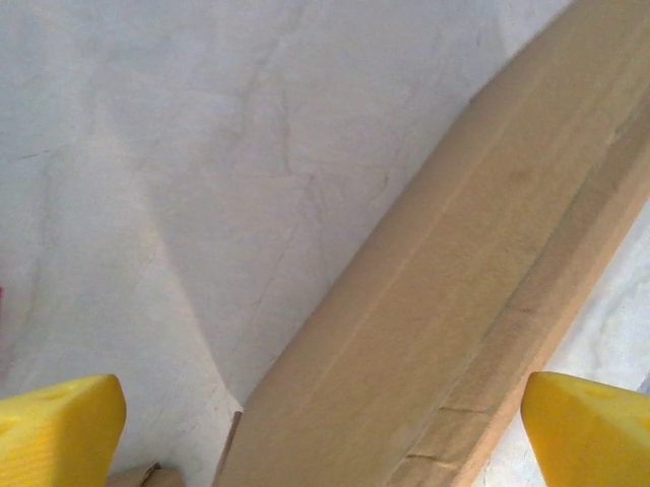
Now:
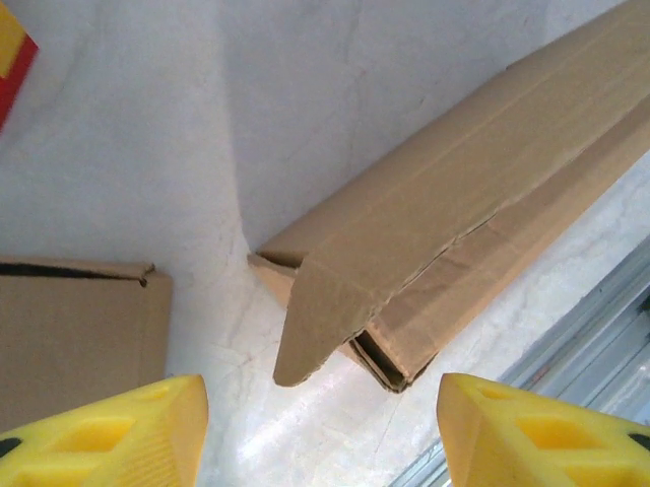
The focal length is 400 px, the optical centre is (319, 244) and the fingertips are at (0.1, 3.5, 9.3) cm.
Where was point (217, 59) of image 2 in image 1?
[160, 229]
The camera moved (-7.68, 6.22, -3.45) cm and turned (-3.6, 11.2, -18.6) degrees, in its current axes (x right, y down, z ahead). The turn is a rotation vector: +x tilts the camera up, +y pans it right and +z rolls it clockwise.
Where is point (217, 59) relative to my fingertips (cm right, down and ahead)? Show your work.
Match in image 1: (160, 229)
Lens distortion: small
With the camera's turn undone = (160, 229) rotated by (3.6, -11.2, 18.6) degrees = (79, 132)
Shift in x = 79 - 217 = -138 px
Pixels from centre = 79 - 319 = -240 px
Depth = (focal length × move right - pixels from centre × move ahead) / shift = (400 × (-7.68) - (-240) × (-3.45)) / (-138) = (-3072 - 828) / (-138) = -3900 / (-138) = 28.3 cm
Right of the camera ≈ -7.2 cm
Down from the camera ≈ -13.3 cm
From the fingertips = (right, down, depth) - fingertips = (-7.2, -13.3, 28.3) - (0.1, 3.5, 9.3) = (-7.3, -16.8, 19.0) cm
If I closed now, would that point be between the fingertips? no
